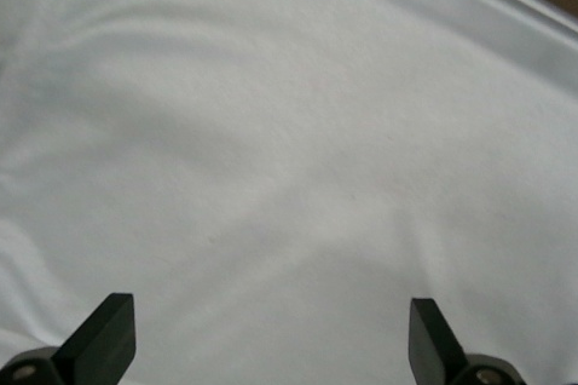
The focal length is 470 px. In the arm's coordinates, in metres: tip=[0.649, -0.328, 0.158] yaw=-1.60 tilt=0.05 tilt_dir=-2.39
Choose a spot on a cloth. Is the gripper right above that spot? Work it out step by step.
Cloth: at (224, 97)
Where the gripper would land: (279, 204)
Gap right in the image ≈ -0.034 m
Gap up in the image ≈ 0.074 m
Image right, in the arm's axes = (cos(yaw), sin(yaw)) = (cos(-1.60), sin(-1.60)) = (-0.029, -1.000)
Image up, in the arm's axes = (-sin(yaw), cos(yaw)) = (1.000, -0.029)
Move = gap right × image right + gap up × image up = -0.034 × (-0.029, -1.000) + 0.074 × (1.000, -0.029) = (0.075, 0.032) m
Target = tip + move = (0.649, -0.328) + (0.075, 0.032) = (0.724, -0.296) m
Length of the move = √(0.075² + 0.032²) = 0.082 m
Lined up (within 0.02 m)? 0.082 ≥ 0.02, so no
